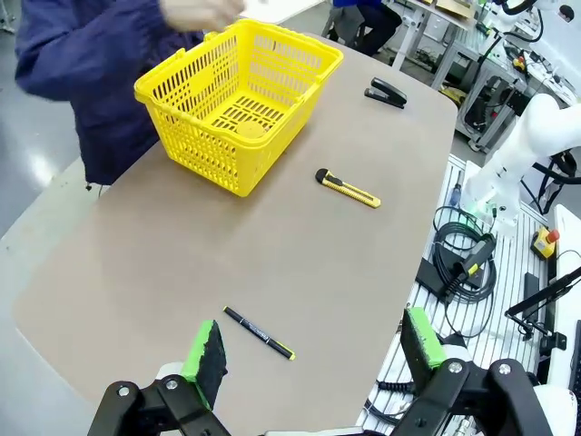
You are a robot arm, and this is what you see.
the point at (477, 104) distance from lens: 85.8 in
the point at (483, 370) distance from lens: 3.5 in
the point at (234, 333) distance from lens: 19.2 in
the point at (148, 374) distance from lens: 16.9 in
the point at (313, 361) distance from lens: 19.0 in
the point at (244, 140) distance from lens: 17.2 in
